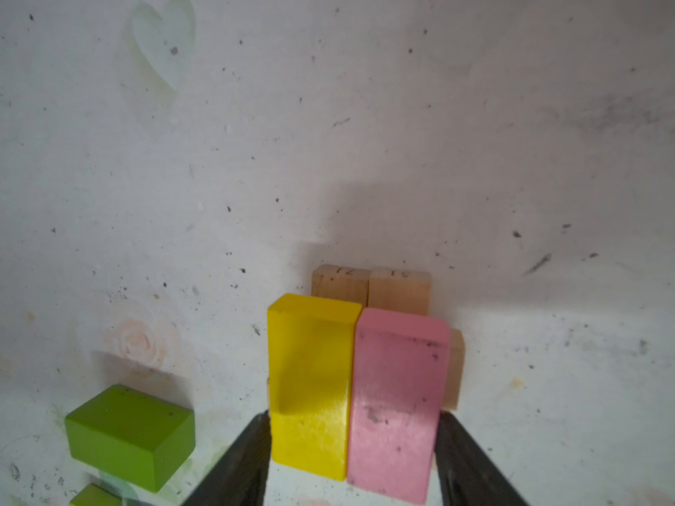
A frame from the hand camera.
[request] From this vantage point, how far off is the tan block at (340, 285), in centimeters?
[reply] 11.8 centimeters
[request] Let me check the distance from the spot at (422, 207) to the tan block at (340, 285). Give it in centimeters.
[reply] 4.5 centimeters
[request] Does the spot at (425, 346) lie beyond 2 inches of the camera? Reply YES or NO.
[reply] YES
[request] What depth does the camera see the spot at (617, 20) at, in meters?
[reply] 0.088 meters
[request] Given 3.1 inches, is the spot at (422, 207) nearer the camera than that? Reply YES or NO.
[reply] NO
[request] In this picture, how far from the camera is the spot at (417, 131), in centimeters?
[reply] 11.1 centimeters
